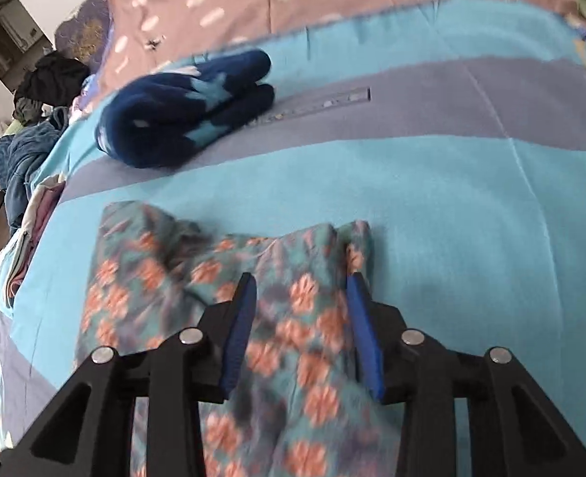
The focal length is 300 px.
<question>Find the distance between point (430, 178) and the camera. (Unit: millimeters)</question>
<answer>approximately 181 mm</answer>
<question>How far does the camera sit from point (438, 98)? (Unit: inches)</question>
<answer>approximately 8.9 in</answer>
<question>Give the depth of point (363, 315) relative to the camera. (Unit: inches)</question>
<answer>approximately 3.9 in</answer>
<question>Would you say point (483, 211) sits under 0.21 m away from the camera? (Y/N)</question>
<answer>Y</answer>
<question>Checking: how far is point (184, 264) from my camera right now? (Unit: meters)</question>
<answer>approximately 0.182 m</answer>
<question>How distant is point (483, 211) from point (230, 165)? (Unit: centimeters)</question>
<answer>approximately 20.6 cm</answer>
